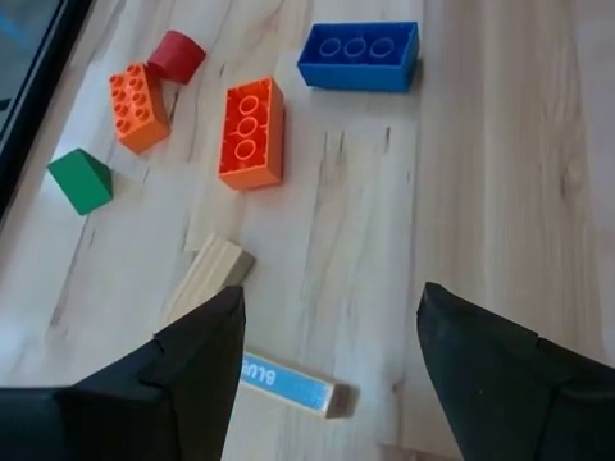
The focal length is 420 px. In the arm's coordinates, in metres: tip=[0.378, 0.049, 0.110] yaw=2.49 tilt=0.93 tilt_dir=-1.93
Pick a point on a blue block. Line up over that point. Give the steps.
Blue block: pixel (359, 55)
Where the gripper would land: (393, 375)
Error right in the picture ≈ 0.009 m, ignoring height (the point only appears left of the landing spot because of the viewpoint)
Error up in the picture ≈ 0.168 m
Picture right, in the arm's axes = (cos(yaw), sin(yaw)) = (cos(2.49), sin(2.49)) = (-0.795, 0.606)
Picture up, in the arm's axes = (-sin(yaw), cos(yaw)) = (-0.606, -0.795)
Move = error right · picture right + error up · picture up = 0.009 · (-0.795, 0.606) + 0.168 · (-0.606, -0.795) = (-0.109, -0.128) m
Goal = tip + move = (0.378, 0.049) + (-0.109, -0.128) = (0.269, -0.079) m
Length of the move = √((-0.109)² + (-0.128)²) = 0.168 m
Lined up before the move (within 0.02 m)? 0.168 ≥ 0.02, so no
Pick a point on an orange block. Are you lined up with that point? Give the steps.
Orange block: pixel (251, 159)
Where the gripper would land: (393, 375)
Error right in the picture ≈ -0.060 m
Error up in the picture ≈ 0.118 m
Picture right, in the arm's axes = (cos(yaw), sin(yaw)) = (cos(2.49), sin(2.49)) = (-0.795, 0.606)
Picture up, in the arm's axes = (-sin(yaw), cos(yaw)) = (-0.606, -0.795)
Move = error right · picture right + error up · picture up = -0.060 · (-0.795, 0.606) + 0.118 · (-0.606, -0.795) = (-0.024, -0.130) m
Goal = tip + move = (0.378, 0.049) + (-0.024, -0.130) = (0.354, -0.081) m
Length of the move = √((-0.024)² + (-0.130)²) = 0.132 m
Lined up (within 0.02 m)? 0.132 ≥ 0.02, so no
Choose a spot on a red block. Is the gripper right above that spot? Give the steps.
Red block: pixel (177, 58)
Where the gripper would land: (393, 375)
Error right in the picture ≈ -0.121 m
Error up in the picture ≈ 0.227 m
Picture right, in the arm's axes = (cos(yaw), sin(yaw)) = (cos(2.49), sin(2.49)) = (-0.795, 0.606)
Picture up, in the arm's axes = (-sin(yaw), cos(yaw)) = (-0.606, -0.795)
Move = error right · picture right + error up · picture up = -0.121 · (-0.795, 0.606) + 0.227 · (-0.606, -0.795) = (-0.041, -0.254) m
Goal = tip + move = (0.378, 0.049) + (-0.041, -0.254) = (0.337, -0.205) m
Length of the move = √((-0.041)² + (-0.254)²) = 0.257 m
Lined up (within 0.02 m)? 0.257 ≥ 0.02, so no
